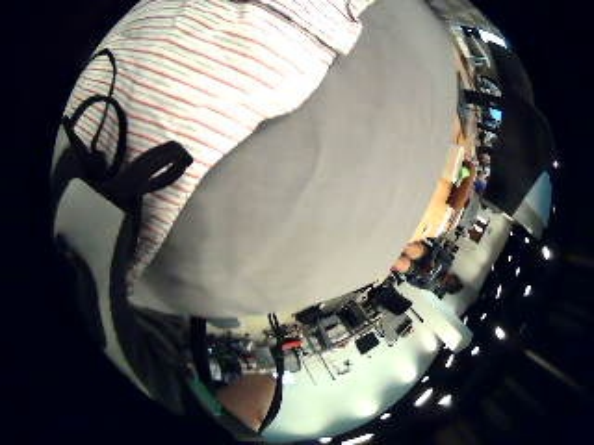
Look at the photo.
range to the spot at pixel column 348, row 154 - 7.8 cm
